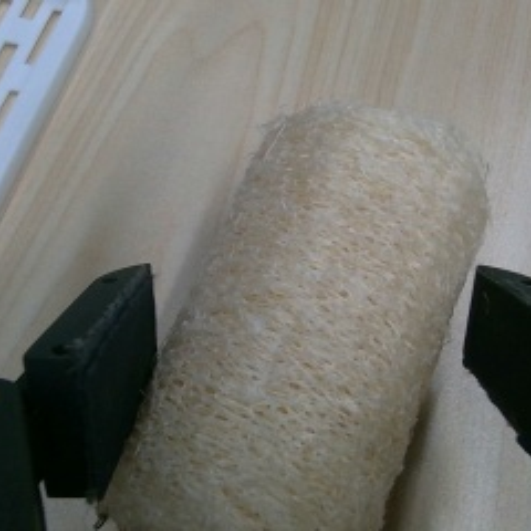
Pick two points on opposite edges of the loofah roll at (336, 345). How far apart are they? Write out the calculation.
Real size ≈ 4.2 cm
Edge pixels: (194, 296), (428, 378)
Size in the image = √((428 - 194)² + (378 - 296)²) = 248 px
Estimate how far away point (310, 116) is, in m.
0.09
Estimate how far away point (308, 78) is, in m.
0.15
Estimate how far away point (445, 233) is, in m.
0.08
